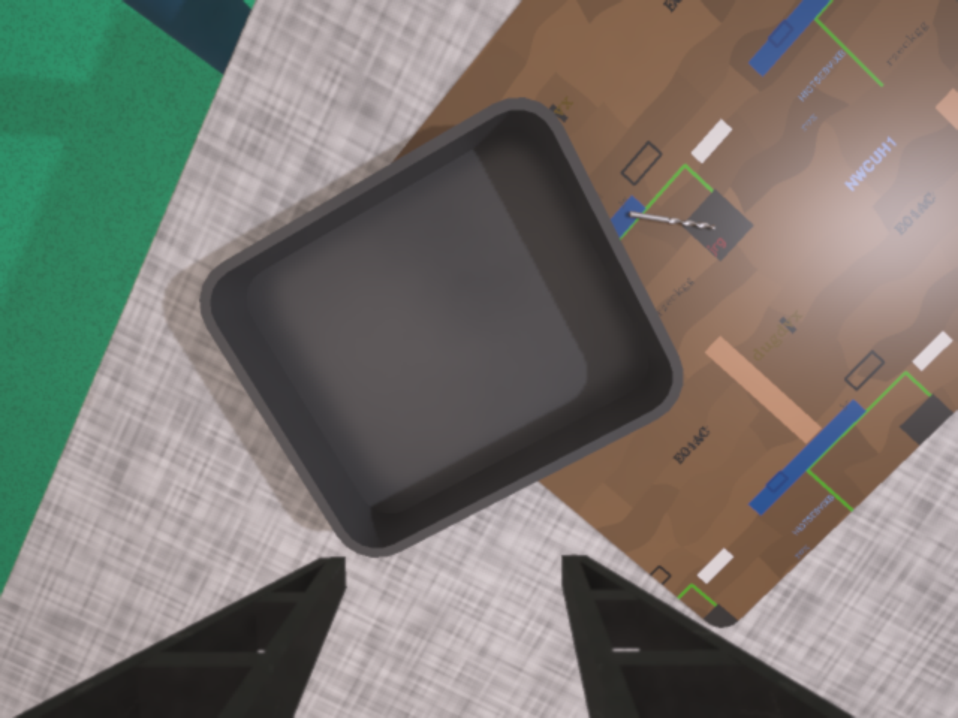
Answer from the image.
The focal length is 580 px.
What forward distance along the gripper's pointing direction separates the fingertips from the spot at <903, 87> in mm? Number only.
295
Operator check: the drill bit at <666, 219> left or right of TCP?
right
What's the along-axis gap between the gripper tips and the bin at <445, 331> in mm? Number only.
295
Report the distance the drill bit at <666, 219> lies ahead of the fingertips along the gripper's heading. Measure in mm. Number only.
293
